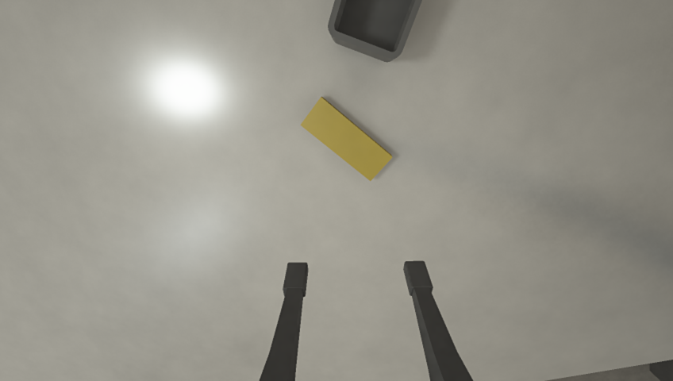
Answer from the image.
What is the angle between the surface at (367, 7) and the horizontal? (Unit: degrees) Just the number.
0
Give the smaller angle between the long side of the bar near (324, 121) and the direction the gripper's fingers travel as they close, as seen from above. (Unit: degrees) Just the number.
40
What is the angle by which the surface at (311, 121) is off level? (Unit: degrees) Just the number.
0
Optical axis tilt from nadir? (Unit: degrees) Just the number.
22
